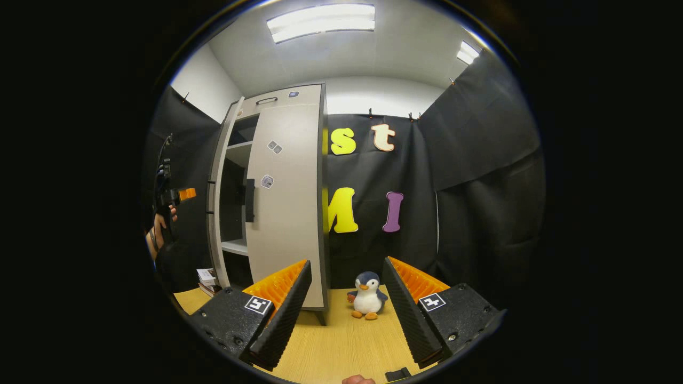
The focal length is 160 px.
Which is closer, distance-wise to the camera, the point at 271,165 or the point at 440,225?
the point at 271,165

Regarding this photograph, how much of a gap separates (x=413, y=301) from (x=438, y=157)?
4.116ft

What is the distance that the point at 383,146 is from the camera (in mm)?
1051

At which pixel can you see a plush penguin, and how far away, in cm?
[366, 296], 54.9 cm

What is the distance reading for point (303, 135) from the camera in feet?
1.632

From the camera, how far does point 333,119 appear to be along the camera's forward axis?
1020mm

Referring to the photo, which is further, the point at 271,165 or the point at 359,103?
the point at 359,103

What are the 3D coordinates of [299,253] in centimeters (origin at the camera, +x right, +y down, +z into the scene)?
(-13.7, 17.7, 48.3)

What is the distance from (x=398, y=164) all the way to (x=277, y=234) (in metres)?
0.935

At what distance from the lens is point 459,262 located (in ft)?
2.797

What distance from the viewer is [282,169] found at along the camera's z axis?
1.615ft

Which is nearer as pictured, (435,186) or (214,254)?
(214,254)

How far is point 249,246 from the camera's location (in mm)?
480

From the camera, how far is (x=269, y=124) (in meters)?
0.488

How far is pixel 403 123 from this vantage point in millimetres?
1078

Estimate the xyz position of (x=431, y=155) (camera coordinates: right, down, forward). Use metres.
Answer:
(0.713, -0.444, 1.069)

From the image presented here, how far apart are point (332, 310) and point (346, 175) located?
0.897 meters

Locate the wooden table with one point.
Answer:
(341, 342)

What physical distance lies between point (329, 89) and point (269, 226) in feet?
4.695
